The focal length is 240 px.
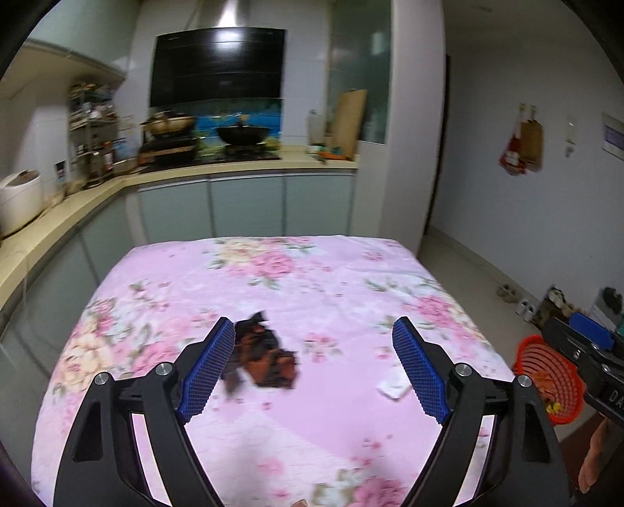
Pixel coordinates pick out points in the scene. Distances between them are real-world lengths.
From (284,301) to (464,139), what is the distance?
93.15 inches

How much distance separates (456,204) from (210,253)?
2362 mm

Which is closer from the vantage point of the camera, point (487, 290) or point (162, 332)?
point (162, 332)

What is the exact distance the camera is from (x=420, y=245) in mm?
2152

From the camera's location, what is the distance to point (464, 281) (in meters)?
1.653

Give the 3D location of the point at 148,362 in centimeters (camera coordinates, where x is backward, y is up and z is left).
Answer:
(-22.9, -12.9, 20.5)

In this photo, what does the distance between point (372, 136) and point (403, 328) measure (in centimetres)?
115.7

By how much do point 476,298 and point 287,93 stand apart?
1.985 meters

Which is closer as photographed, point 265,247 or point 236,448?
point 236,448

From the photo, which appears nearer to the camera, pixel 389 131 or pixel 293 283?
pixel 293 283

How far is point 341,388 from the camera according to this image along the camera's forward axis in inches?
9.38

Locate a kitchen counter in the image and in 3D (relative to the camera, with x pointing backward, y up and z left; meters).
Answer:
[241, 165], at (-1.020, 0.431, 0.325)

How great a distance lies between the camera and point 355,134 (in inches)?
43.96

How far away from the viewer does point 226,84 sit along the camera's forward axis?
1.112 m

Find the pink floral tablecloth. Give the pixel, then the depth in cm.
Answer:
(312, 280), 41.1 cm

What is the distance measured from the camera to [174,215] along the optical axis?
1006 mm

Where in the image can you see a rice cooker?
[20, 202]

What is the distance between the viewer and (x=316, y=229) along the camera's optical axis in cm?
132.2

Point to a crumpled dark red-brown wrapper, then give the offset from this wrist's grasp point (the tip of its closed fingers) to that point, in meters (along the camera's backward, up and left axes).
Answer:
[265, 357], offset (-0.095, -0.064, 0.047)

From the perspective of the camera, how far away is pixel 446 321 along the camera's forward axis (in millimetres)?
325

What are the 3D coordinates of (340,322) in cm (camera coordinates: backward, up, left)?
(-33.0, -8.9, -4.0)
